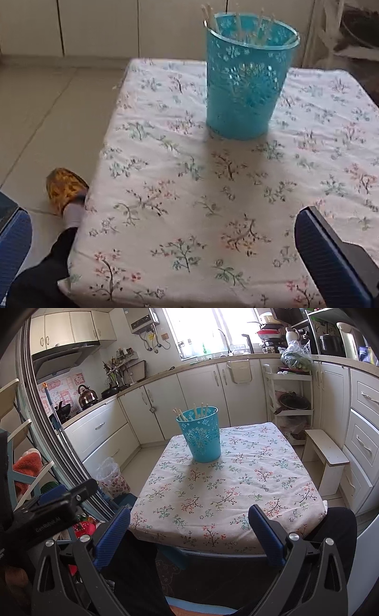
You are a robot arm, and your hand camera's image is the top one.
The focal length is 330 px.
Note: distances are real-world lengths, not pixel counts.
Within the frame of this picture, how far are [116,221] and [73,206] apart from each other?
50.4 centimetres

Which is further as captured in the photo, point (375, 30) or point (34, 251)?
point (375, 30)

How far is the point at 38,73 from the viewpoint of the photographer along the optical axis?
4.717 ft

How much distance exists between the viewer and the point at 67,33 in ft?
4.42

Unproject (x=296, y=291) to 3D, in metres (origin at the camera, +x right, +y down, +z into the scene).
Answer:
(0.113, 0.145, 0.308)

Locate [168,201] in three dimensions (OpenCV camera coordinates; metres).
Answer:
(-0.025, 0.058, 0.394)

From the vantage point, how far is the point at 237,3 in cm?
122.2

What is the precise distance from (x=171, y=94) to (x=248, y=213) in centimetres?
27.6

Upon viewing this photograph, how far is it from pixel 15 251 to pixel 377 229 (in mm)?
413

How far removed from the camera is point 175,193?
0.41 m

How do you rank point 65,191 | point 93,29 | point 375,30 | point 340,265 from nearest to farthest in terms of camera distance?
1. point 340,265
2. point 65,191
3. point 375,30
4. point 93,29

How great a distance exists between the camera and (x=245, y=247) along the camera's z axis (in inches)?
13.84

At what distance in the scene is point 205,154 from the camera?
18.38 inches

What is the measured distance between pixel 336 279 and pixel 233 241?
0.911 feet

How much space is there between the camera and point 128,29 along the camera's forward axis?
52.21 inches

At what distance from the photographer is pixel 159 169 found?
0.43 metres

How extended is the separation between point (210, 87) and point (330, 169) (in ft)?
0.71

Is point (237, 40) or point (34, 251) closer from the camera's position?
point (237, 40)

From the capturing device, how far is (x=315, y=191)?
42.2cm

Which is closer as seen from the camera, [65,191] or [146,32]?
[65,191]

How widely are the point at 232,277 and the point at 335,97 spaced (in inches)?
17.63

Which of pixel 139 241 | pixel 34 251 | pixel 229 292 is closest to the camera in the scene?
pixel 229 292

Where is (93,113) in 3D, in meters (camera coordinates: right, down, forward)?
(-0.375, -0.157, 1.238)
